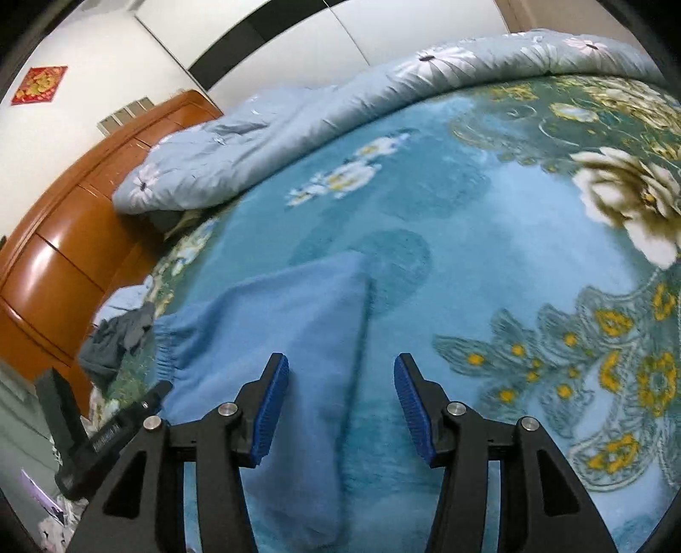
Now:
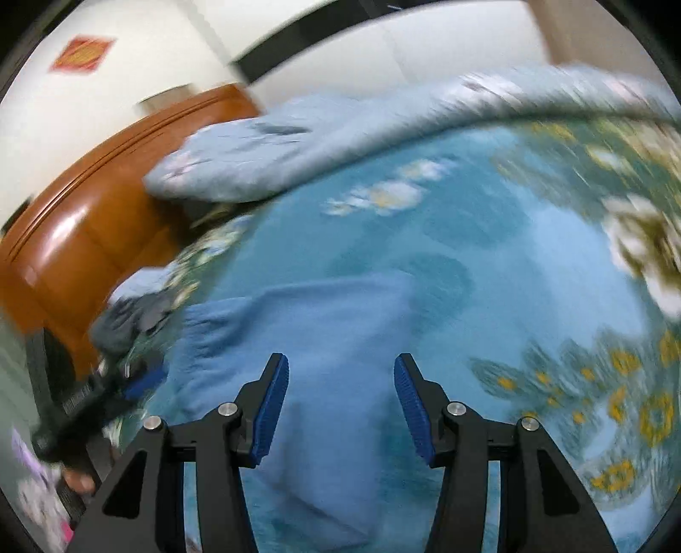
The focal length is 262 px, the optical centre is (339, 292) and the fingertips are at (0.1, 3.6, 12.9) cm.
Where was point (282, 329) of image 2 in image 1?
[243, 327]
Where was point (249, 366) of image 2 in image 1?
[216, 372]
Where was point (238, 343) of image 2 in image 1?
[206, 349]
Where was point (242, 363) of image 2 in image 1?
[210, 369]
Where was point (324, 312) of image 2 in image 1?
[284, 303]
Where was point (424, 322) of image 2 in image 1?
[382, 301]
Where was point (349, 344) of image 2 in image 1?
[306, 332]
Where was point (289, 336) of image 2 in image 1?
[251, 333]
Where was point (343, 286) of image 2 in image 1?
[301, 273]
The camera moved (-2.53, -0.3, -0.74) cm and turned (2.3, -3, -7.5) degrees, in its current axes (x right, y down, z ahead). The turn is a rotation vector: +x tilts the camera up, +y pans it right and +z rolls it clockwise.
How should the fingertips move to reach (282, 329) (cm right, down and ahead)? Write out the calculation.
Match in image 1: (243, 327)
Lens distortion: too large to triangulate
Depth by eye ≈ 21.9 cm
Right of the camera = (x − centre x) × depth ÷ focal length = (282 − 339) × 21.9 ÷ 262 = -4.8 cm
Down from the camera = (y − centre y) × depth ÷ focal length = (329 − 292) × 21.9 ÷ 262 = 3.1 cm
Offset = (right, down, depth) − fingertips = (-4.8, 3.1, 21.9) − (0.1, 3.6, 12.9) = (-4.9, -0.5, 9.0) cm
Between the fingers? no
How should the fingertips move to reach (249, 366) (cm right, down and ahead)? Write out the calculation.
Match in image 1: (216, 372)
Lens distortion: too large to triangulate
Depth by eye ≈ 21.0 cm
Right of the camera ≈ -7.8 cm
Down from the camera ≈ 6.3 cm
Offset = (right, down, depth) − fingertips = (-7.8, 6.3, 21.0) − (0.1, 3.6, 12.9) = (-7.9, 2.7, 8.1) cm
Between the fingers? no
